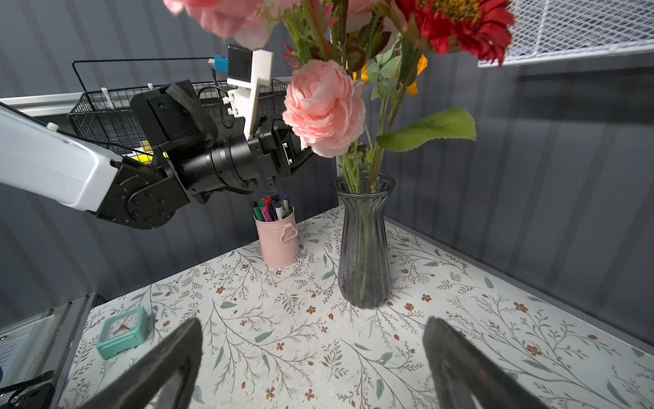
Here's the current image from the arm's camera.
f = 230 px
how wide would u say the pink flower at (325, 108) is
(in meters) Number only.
0.07
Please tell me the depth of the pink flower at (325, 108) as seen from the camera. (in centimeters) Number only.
19
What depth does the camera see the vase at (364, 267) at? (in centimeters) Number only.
39
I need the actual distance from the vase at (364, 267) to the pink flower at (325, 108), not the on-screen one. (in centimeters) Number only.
28
